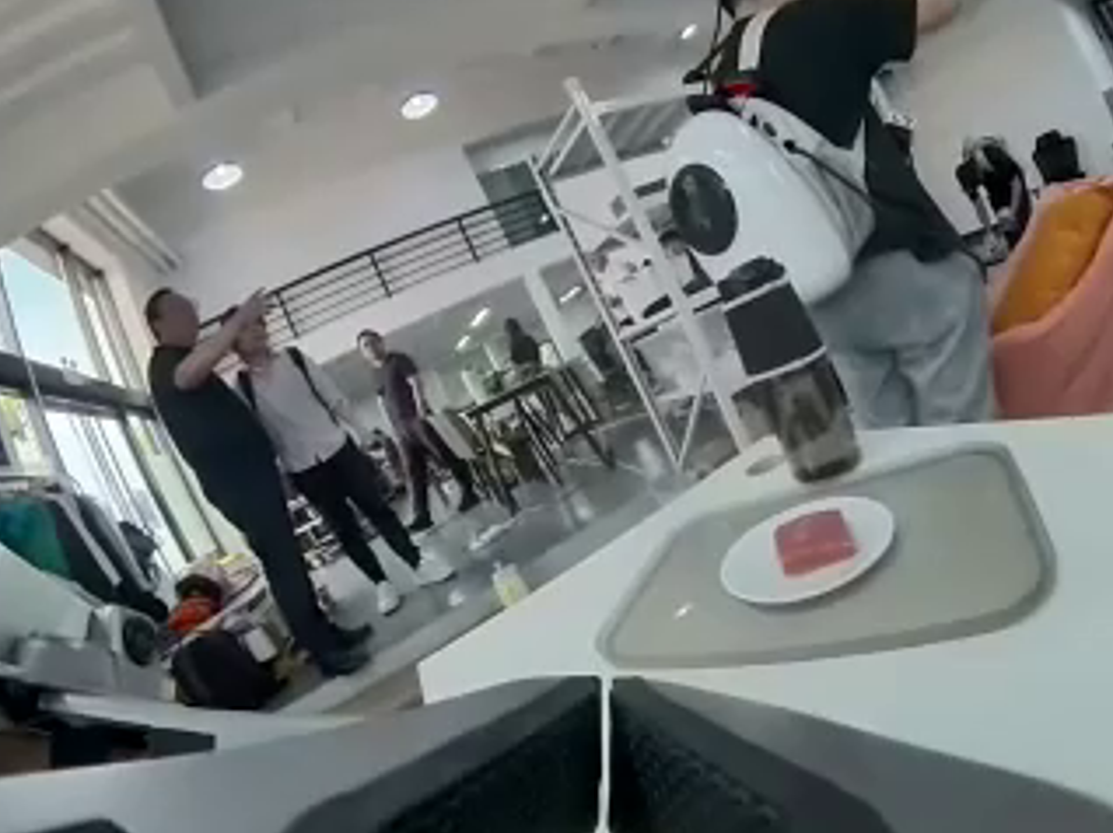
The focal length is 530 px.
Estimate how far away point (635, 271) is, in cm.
236.9
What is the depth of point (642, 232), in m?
1.98
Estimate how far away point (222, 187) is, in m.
4.11
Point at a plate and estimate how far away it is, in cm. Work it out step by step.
Pixel: (761, 565)
Edges: (727, 584), (893, 518)
Span in pixels = sqrt((893 - 727)^2 + (584 - 518)^2) = 179 px
Real span ≈ 15.5 cm
Distance = focal length * real span / span in pixels = 530 * 15.5 / 179 = 45.9 cm
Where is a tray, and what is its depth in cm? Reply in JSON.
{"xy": [985, 551], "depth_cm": 32.4}
